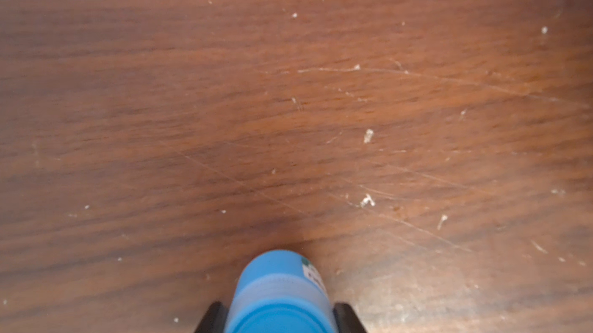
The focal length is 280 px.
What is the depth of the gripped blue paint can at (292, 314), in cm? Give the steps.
True size ≈ 2.9 cm
Edge pixels: (228, 314), (332, 314)
Size in the image = 332 - 228 = 104 px
Distance = focal length · true size / size in the image = 280 · 2.9 / 104 = 7.8 cm
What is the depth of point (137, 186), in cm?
11.1
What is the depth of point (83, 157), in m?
0.110
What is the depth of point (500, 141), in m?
0.112
